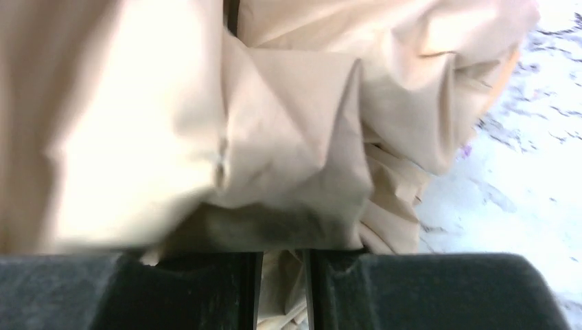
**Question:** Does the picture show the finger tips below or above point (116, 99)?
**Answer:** Below.

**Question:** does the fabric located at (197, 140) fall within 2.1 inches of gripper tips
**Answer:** No.

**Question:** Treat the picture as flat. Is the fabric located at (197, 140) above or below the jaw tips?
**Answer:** Above.

